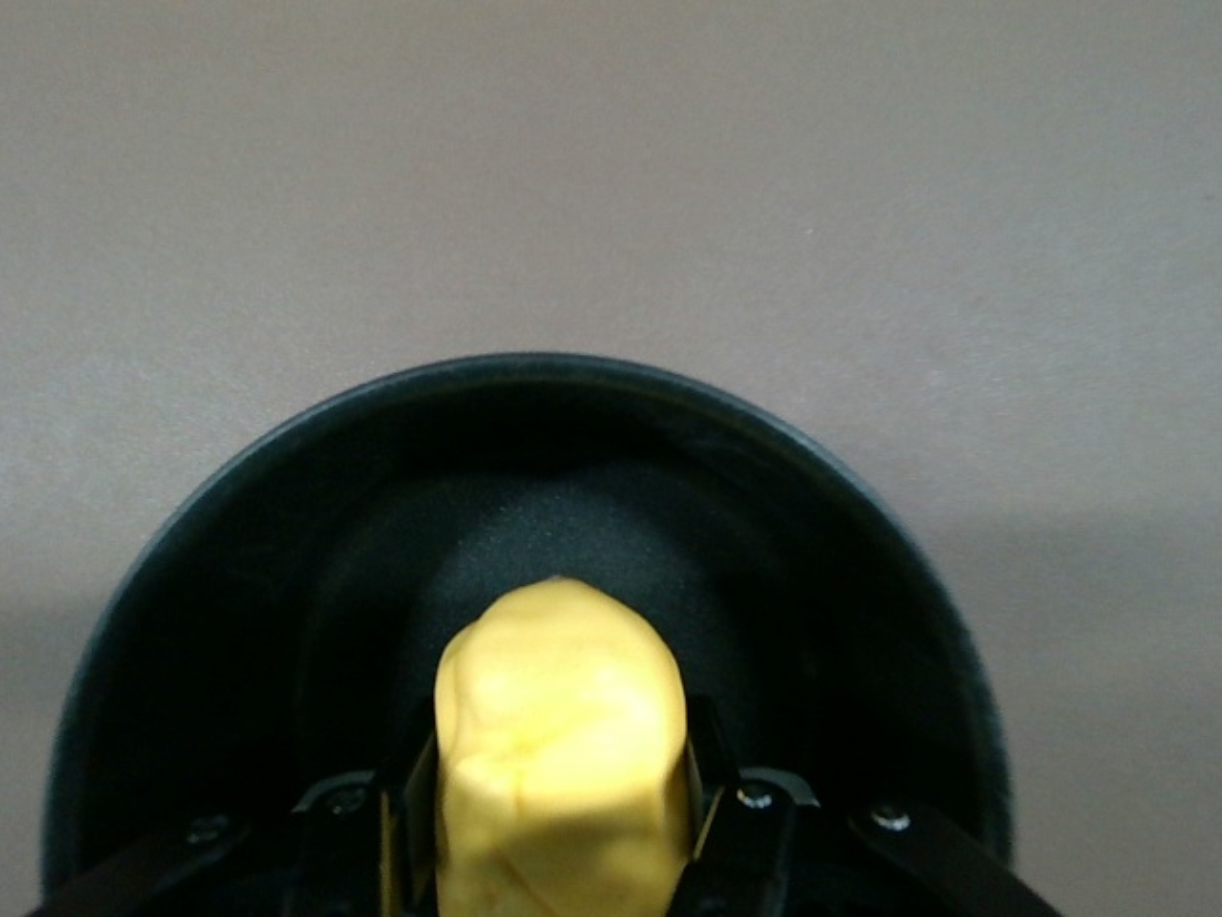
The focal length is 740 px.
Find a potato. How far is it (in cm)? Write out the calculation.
Position in the image: (558, 767)
Edge pixels: (430, 747), (688, 747)
Apparent span = 688 − 430 = 258 px
Physical span ≈ 4.8 cm
Depth = focal length × physical span / apparent span = 740 × 4.8 / 258 = 13.8 cm
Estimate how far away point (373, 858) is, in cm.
9.8
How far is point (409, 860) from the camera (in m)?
0.122
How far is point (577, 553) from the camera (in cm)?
21.4
